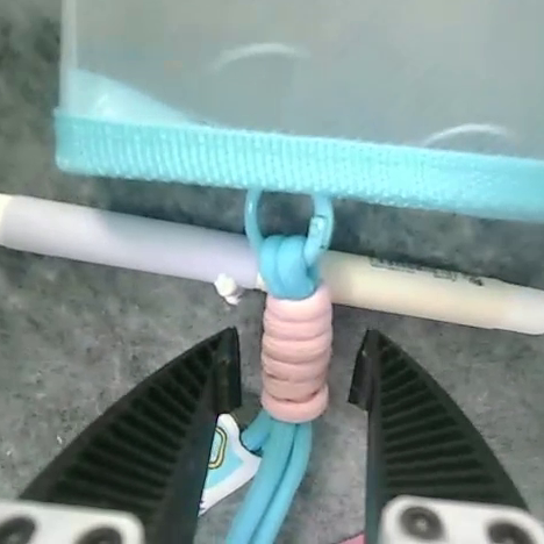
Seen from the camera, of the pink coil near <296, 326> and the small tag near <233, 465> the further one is the small tag.
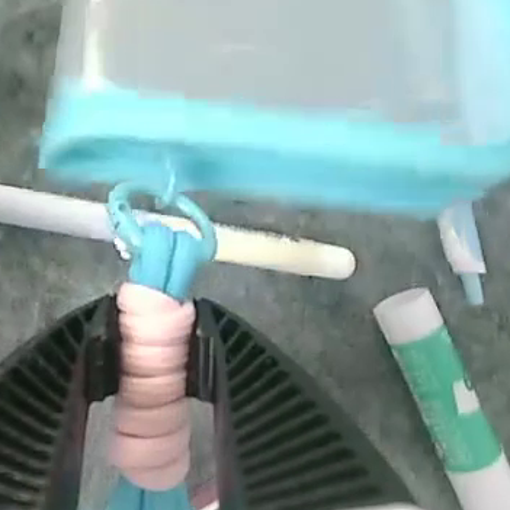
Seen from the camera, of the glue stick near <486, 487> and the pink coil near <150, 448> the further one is the glue stick.
